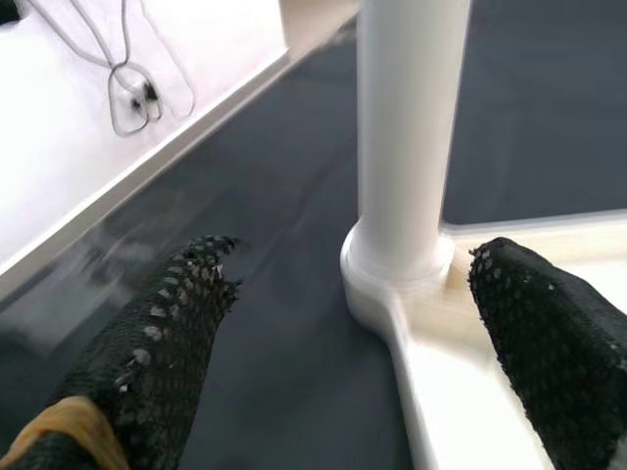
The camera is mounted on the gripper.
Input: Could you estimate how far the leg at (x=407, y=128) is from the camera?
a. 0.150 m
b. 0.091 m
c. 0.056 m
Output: a
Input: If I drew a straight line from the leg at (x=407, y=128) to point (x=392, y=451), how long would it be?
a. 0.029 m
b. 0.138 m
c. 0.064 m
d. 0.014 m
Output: b
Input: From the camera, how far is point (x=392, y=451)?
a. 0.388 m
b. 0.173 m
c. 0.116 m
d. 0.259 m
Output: b
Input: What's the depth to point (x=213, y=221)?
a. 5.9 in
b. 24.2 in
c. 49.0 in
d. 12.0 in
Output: d
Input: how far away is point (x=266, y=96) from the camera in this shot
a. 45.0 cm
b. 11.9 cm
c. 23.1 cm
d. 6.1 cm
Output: a
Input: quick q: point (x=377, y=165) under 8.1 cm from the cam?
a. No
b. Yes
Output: a
